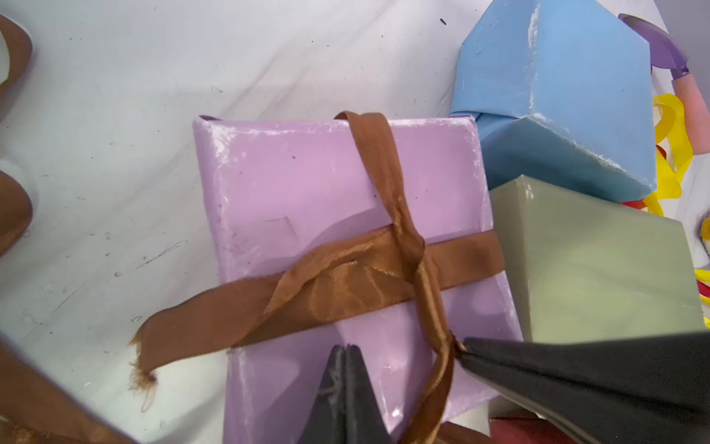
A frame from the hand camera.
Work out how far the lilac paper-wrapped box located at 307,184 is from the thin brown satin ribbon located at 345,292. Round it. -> about 4 centimetres
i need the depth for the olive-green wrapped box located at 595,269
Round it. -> about 17 centimetres
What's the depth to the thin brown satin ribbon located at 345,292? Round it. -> about 10 centimetres
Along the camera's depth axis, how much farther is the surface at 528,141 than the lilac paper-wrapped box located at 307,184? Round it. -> about 6 centimetres
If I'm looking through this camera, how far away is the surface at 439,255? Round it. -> about 11 centimetres
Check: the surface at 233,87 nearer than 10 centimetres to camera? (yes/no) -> no
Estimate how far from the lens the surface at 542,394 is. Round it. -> about 8 centimetres
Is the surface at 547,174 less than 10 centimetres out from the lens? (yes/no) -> no
